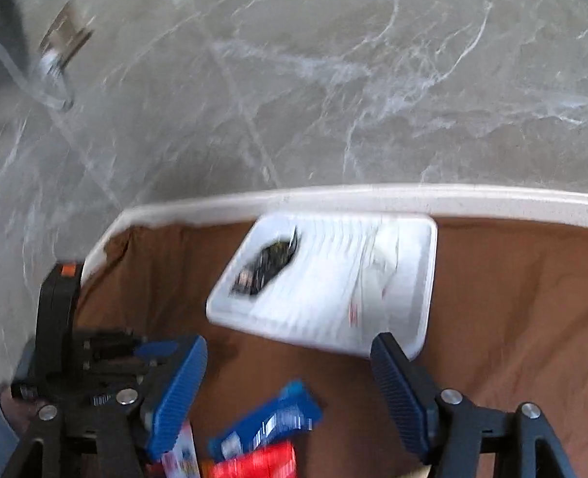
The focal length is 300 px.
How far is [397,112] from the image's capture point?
30.0 cm

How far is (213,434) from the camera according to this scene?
0.895ft

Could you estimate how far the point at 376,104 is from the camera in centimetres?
30.2

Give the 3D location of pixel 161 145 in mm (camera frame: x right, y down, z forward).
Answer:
(-221, -160, 446)

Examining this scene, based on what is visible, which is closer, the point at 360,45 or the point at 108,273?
the point at 360,45

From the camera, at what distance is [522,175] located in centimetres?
28.5

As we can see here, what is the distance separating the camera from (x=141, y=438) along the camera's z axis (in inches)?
2.21

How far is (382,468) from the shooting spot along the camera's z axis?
7.95 inches

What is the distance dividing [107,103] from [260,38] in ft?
1.020

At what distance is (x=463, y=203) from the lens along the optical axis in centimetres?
33.8

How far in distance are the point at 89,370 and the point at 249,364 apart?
0.629 feet

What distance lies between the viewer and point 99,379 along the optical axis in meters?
0.174

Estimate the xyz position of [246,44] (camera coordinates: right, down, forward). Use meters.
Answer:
(-0.053, -0.226, 0.287)

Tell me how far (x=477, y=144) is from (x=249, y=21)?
0.293m

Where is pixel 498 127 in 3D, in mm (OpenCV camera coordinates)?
(231, -130, 261)

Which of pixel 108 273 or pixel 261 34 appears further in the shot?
pixel 108 273

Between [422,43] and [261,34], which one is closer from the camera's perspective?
[422,43]

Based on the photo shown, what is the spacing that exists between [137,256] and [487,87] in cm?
64.8

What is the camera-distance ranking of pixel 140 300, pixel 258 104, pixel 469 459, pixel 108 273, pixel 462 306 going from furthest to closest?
pixel 108 273, pixel 140 300, pixel 258 104, pixel 462 306, pixel 469 459

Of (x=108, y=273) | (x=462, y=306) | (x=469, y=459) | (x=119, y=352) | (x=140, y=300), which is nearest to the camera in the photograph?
(x=469, y=459)

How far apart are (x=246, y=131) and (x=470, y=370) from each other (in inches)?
15.56

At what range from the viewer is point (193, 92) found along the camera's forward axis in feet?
1.160

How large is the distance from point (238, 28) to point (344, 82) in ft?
0.453
